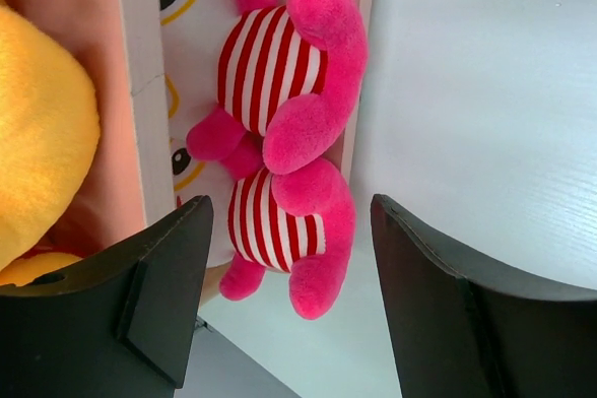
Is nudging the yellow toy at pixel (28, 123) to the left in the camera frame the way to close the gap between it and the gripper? no
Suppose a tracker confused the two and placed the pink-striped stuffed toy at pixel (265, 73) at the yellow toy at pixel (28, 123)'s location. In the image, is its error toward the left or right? left
